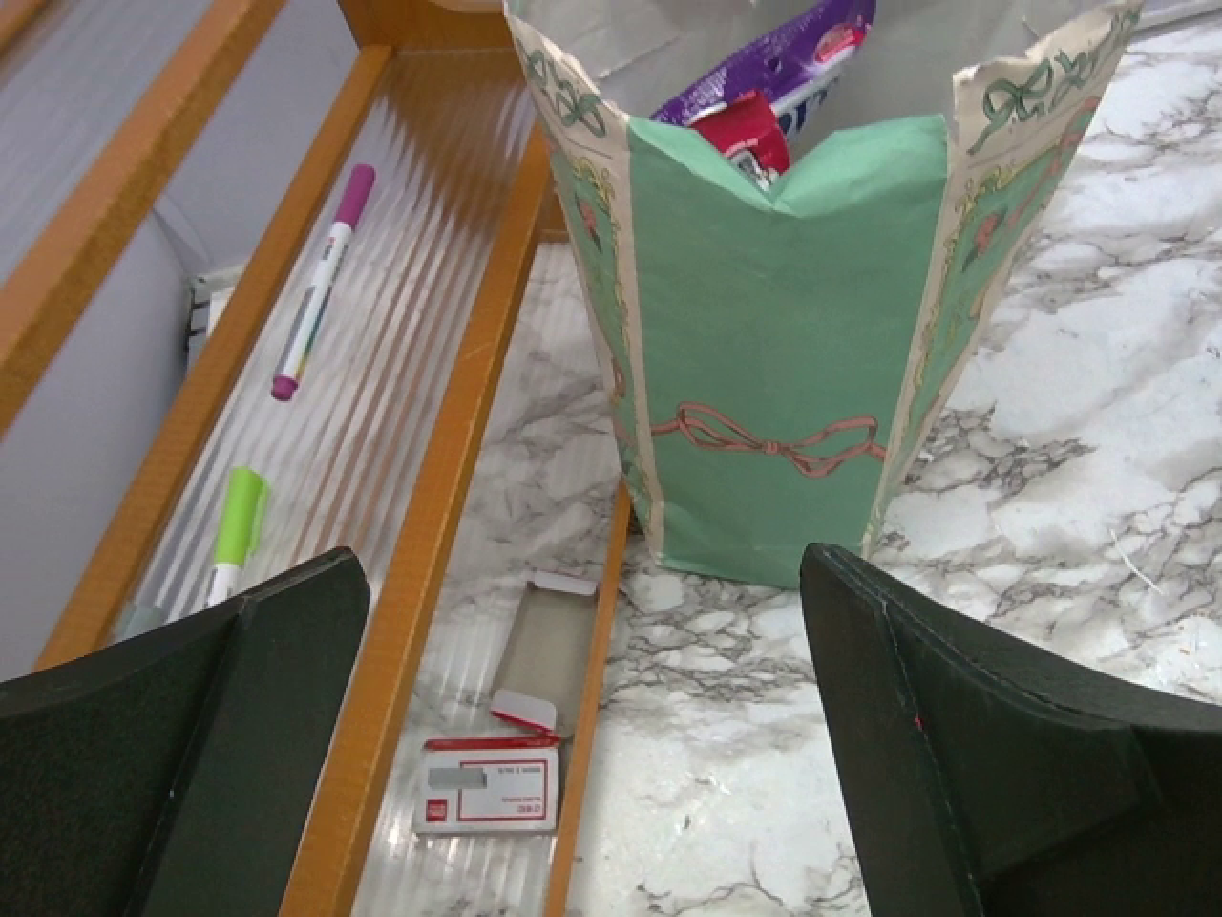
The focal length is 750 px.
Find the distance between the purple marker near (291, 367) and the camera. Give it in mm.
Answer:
318 millimetres
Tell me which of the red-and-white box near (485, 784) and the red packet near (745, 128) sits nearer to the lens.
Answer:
the red packet
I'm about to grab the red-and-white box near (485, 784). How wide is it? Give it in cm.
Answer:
4.2 centimetres
